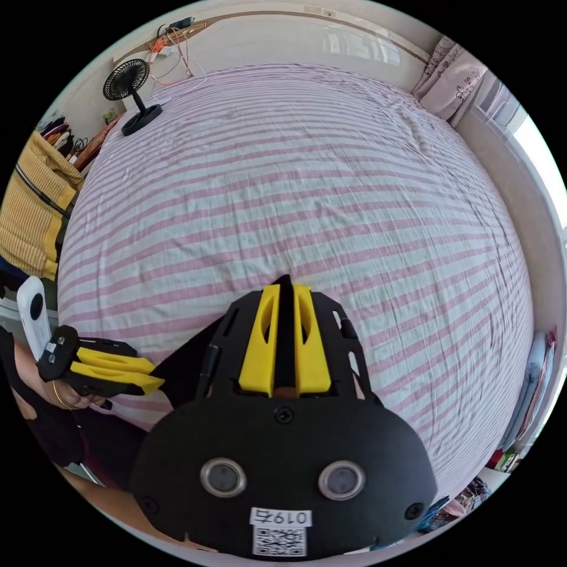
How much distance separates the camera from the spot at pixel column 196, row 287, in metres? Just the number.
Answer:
0.203
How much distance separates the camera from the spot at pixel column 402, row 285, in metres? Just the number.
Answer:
0.217
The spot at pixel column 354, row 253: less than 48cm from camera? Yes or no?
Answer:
yes
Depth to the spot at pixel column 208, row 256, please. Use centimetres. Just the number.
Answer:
21.1
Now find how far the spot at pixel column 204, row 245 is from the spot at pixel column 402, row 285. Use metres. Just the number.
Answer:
0.298
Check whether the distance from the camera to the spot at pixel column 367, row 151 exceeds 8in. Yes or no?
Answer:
yes
